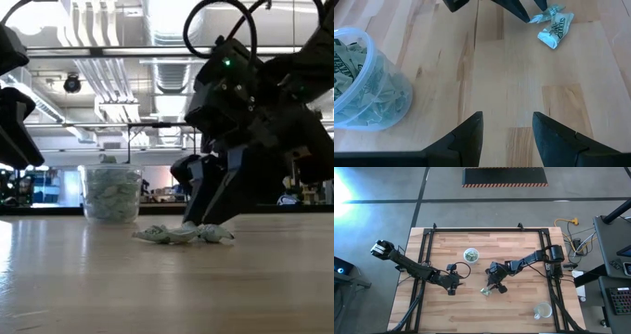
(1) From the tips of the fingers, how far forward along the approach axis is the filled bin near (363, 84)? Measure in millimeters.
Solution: 37 millimetres
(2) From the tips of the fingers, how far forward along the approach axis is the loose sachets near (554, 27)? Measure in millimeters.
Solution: 136 millimetres
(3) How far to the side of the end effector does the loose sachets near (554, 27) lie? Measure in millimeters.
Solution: right 72 millimetres
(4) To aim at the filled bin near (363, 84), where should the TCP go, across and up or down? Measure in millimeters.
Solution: left 125 millimetres, up 12 millimetres
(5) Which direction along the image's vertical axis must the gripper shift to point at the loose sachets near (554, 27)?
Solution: up
